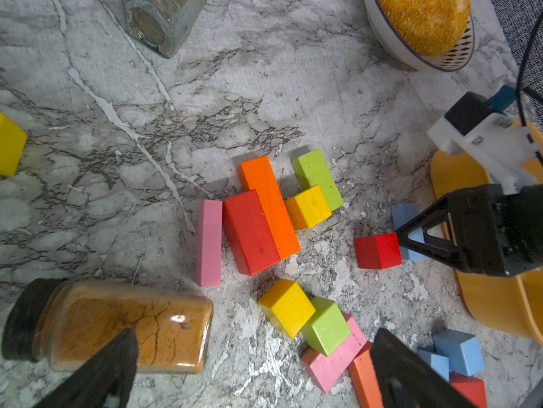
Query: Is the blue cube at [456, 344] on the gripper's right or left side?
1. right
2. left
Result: 1
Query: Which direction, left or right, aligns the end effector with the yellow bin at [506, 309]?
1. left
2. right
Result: 2
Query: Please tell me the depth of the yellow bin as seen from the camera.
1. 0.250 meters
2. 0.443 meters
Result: 1
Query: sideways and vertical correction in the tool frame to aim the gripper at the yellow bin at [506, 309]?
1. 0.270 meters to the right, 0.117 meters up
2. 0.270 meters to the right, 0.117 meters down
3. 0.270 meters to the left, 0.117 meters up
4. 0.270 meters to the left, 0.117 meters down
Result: 2
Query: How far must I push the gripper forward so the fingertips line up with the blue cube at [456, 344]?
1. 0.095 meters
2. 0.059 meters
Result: 1
